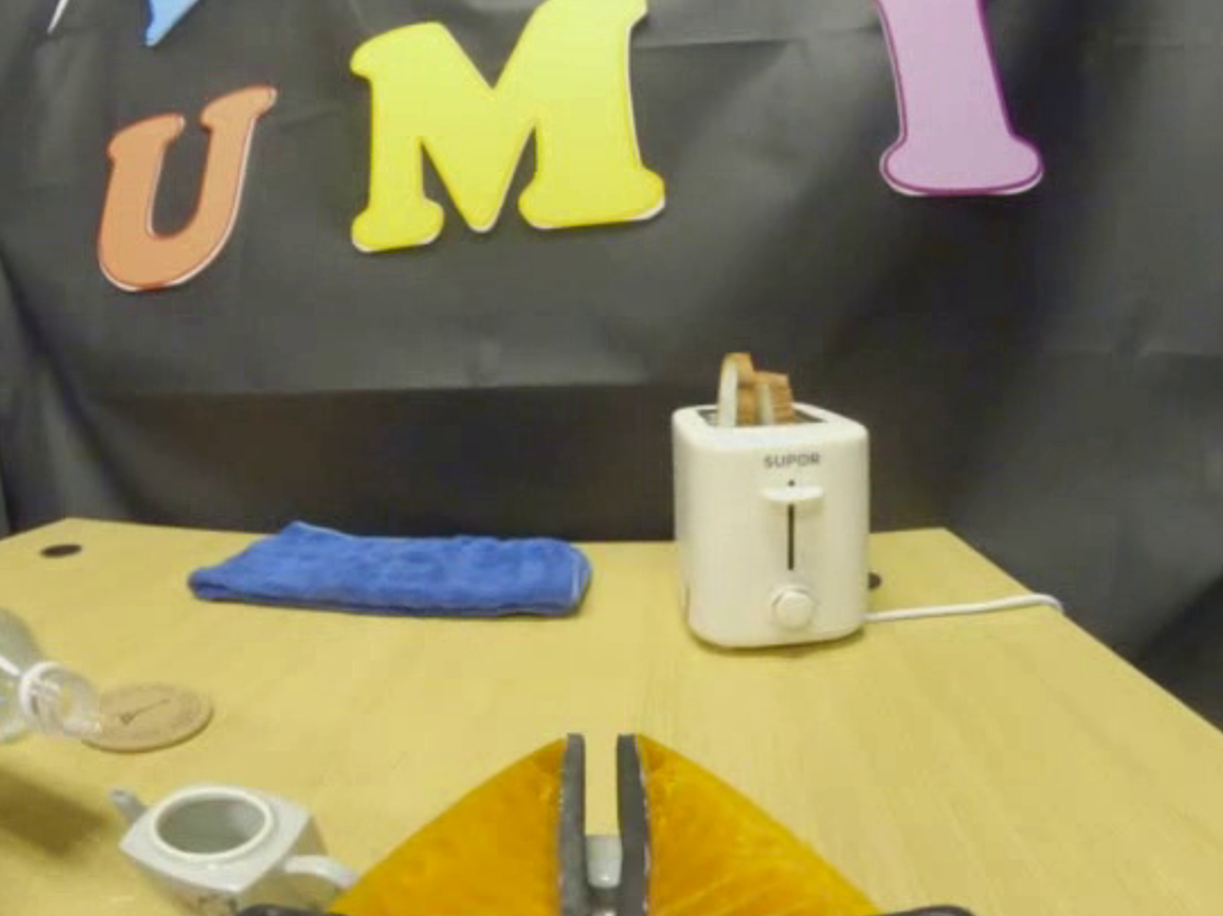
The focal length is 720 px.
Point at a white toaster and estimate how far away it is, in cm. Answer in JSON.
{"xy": [772, 478], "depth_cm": 43.9}
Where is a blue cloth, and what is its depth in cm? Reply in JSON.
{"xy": [319, 568], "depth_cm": 59.1}
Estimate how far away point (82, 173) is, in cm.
84.2
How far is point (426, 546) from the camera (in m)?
0.659
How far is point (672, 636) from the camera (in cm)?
49.2
